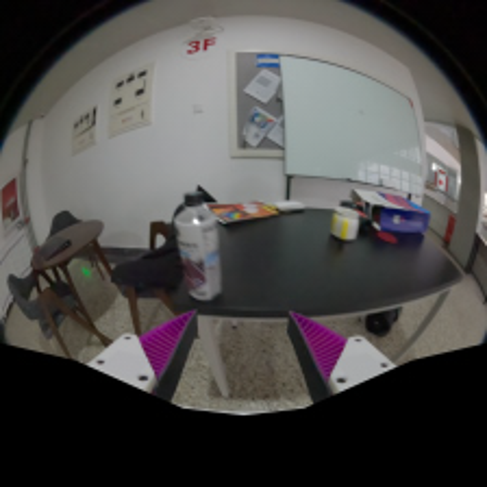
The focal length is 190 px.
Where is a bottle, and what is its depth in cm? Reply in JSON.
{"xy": [196, 231], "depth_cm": 27.3}
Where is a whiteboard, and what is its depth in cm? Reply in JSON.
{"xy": [340, 122], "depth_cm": 88.5}
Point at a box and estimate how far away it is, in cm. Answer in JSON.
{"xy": [392, 211], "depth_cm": 59.0}
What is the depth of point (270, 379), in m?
0.84
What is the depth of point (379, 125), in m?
0.84
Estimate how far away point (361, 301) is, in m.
0.31
